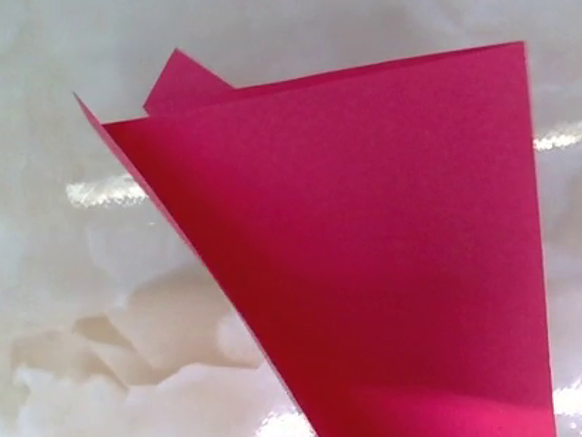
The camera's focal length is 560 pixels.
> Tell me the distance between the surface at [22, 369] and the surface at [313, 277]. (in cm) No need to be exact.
8 centimeters
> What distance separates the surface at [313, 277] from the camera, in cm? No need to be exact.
12 centimeters
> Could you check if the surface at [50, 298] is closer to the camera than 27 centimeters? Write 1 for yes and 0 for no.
1
